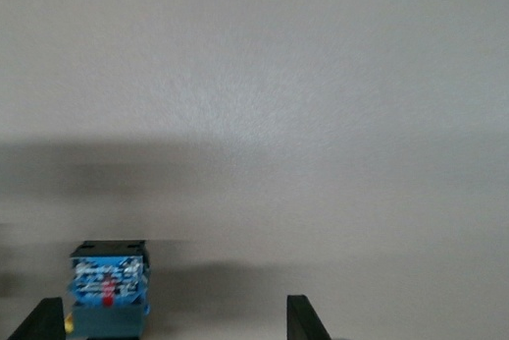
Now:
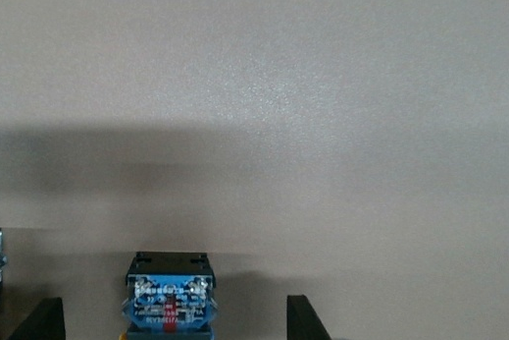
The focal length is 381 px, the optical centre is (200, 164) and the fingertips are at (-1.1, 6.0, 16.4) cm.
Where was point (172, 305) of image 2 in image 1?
[108, 282]
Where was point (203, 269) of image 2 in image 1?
[136, 252]
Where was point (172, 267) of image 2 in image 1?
[109, 251]
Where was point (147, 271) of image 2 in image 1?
[88, 254]
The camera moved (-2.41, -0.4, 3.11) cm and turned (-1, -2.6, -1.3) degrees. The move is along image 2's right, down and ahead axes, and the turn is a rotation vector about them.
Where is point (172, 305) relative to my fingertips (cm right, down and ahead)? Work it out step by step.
Same point in image 1: (108, 282)
Lens distortion: small
Corrected for the turn = (108, 282) rotated by (1, 2.6, 1.3) degrees = (124, 272)
Disparity in x = 124 - 172 = -48 px
Pixels from centre = 124 - 200 = -76 px
Depth = (focal length * move right - pixels from centre * move ahead) / disparity = (381 * (-2.41) - (-76) * 3.11) / (-48) = (-918.21 - (-236.36)) / (-48) = -681.85 / (-48) = 14.2 cm
Right of the camera = (x - centre x) * depth / focal length = (172 - 200) * 14.2 / 381 = -1.0 cm
Down from the camera = (y - centre y) * depth / focal length = (305 - 164) * 14.2 / 381 = 5.3 cm
From the fingertips = (right, down, depth) - fingertips = (-1.0, 5.3, 14.2) - (-1.1, 6.0, 16.4) = (0.1, -0.7, -2.2) cm
Is that point where the fingertips would close? yes
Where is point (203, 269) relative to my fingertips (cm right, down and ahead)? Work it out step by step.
Same point in image 1: (136, 252)
Lens distortion: small
Corrected for the turn = (136, 252) rotated by (1, 2.6, 1.3) degrees = (152, 243)
Disparity in x = 152 - 203 = -51 px
Pixels from centre = 152 - 200 = -48 px
Depth = (focal length * move right - pixels from centre * move ahead) / disparity = (381 * (-2.41) - (-48) * 3.11) / (-51) = (-918.21 - (-149.28)) / (-51) = -768.93 / (-51) = 15.1 cm
Right of the camera = (x - centre x) * depth / focal length = (203 - 200) * 15.1 / 381 = 0.1 cm
Down from the camera = (y - centre y) * depth / focal length = (269 - 164) * 15.1 / 381 = 4.2 cm
From the fingertips = (right, down, depth) - fingertips = (0.1, 4.2, 15.1) - (-1.1, 6.0, 16.4) = (1.2, -1.8, -1.3) cm
Is that point where the fingertips would close? no
